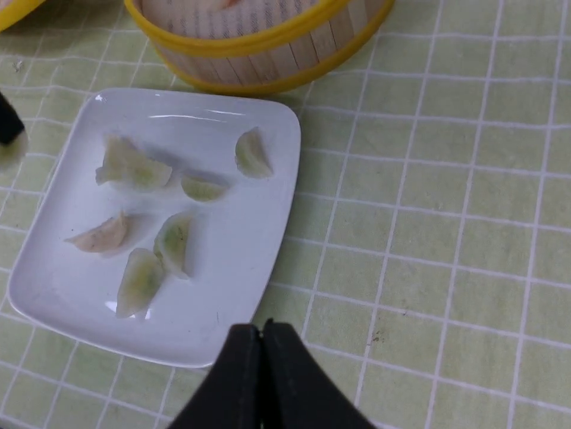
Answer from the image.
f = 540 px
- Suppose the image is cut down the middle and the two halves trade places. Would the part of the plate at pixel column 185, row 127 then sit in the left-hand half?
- no
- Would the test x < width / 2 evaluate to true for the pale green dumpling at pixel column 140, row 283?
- yes
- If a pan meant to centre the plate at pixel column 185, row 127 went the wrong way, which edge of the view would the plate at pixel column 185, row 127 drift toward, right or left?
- left
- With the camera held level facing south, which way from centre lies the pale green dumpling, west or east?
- east
